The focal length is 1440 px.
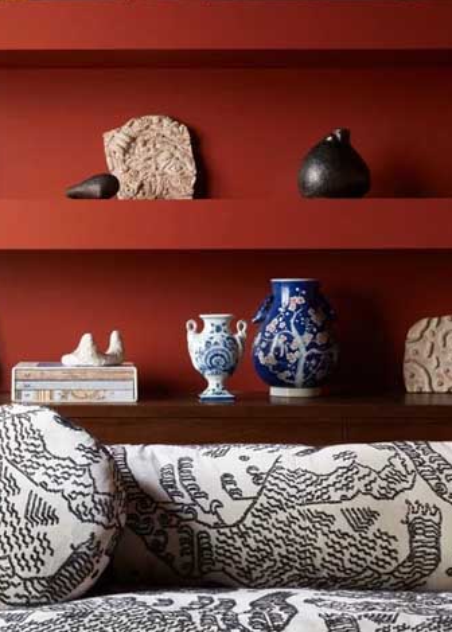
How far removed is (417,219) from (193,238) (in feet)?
2.01

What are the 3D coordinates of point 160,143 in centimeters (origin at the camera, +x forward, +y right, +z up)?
(417, -19, 50)

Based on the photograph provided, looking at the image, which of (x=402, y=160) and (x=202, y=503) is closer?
(x=202, y=503)

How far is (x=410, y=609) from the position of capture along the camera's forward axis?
2422mm

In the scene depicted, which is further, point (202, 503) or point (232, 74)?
point (232, 74)

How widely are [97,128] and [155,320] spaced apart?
0.59 meters

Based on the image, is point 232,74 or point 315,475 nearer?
point 315,475

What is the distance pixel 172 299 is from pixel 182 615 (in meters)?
1.94

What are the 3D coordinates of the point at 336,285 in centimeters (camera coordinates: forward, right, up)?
(422, 32, 9)

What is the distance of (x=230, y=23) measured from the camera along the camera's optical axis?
12.8 feet

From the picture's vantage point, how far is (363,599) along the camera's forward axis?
2500 mm

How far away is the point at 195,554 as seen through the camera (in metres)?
2.71

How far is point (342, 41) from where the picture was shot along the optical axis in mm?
3920

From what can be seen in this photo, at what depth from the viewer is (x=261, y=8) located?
392cm

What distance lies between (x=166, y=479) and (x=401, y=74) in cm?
190

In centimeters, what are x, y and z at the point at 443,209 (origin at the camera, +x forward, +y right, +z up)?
(393, 59, 29)

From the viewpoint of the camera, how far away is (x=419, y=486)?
2.70 m

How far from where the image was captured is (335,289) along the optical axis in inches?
166

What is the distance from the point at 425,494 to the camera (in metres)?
2.69

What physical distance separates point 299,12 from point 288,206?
0.53 metres

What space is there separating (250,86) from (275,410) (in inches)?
41.5
